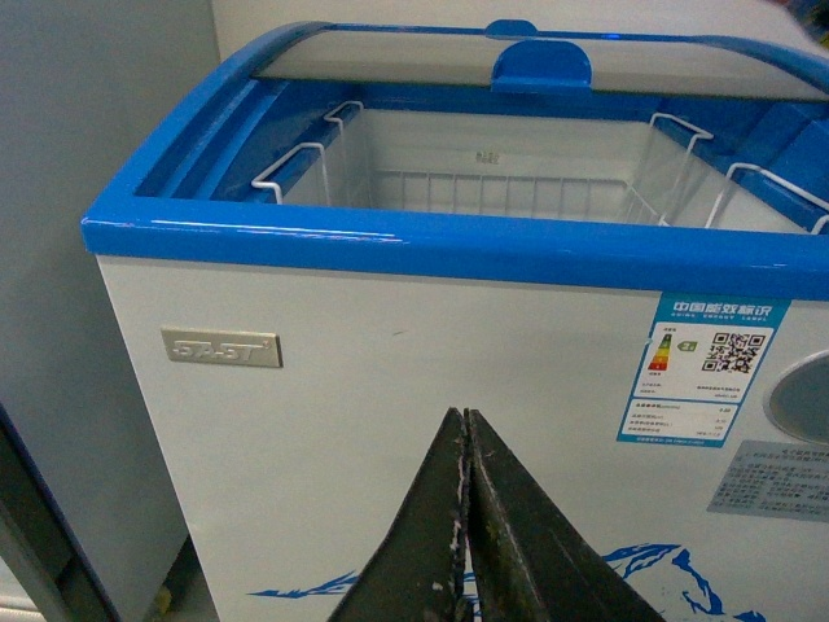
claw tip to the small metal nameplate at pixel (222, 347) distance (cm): 22.6
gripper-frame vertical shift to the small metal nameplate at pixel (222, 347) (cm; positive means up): -9.2
